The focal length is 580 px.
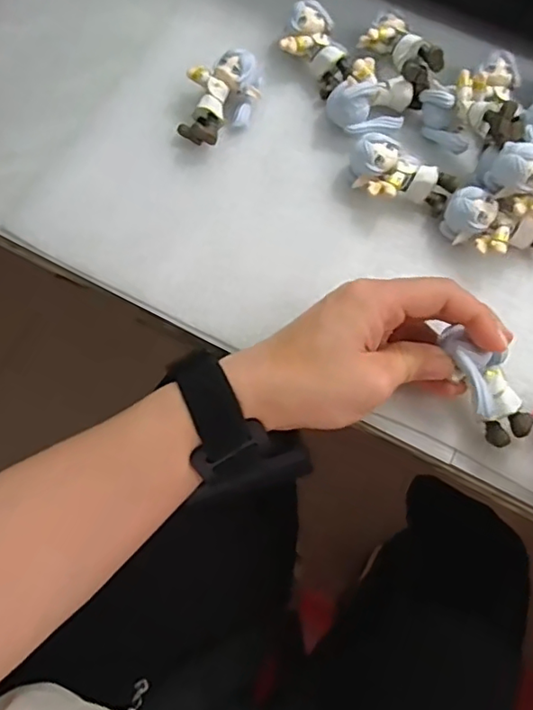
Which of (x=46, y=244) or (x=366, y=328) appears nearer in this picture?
(x=366, y=328)

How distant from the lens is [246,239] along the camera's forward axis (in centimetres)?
33.1

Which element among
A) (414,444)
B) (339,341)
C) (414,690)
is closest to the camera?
(339,341)

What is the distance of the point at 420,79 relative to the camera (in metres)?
0.337

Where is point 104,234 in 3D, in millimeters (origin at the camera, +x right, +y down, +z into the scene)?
(-93, -70, 324)

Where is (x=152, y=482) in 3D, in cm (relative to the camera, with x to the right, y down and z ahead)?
(-5.0, 5.5, 25.8)

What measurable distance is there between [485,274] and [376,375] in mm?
123

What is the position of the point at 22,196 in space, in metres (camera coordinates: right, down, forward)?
(-0.145, -0.094, 0.330)

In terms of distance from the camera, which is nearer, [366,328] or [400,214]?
[366,328]

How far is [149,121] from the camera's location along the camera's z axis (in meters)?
0.348

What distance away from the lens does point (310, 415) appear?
0.859 feet

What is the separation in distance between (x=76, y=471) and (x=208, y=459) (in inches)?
2.27

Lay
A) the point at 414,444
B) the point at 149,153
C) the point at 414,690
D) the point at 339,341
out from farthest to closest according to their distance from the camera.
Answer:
the point at 414,690 → the point at 149,153 → the point at 414,444 → the point at 339,341

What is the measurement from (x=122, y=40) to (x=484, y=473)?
34.7 centimetres

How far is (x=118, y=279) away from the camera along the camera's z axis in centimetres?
31.8

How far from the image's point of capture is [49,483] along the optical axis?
10.15 inches

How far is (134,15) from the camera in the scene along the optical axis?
0.368 meters

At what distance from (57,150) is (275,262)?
15.3cm

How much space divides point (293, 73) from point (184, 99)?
7.4cm

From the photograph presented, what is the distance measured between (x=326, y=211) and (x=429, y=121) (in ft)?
0.296

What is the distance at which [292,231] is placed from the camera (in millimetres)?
335

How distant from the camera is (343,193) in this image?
34.1cm

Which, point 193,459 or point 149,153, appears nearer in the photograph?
point 193,459
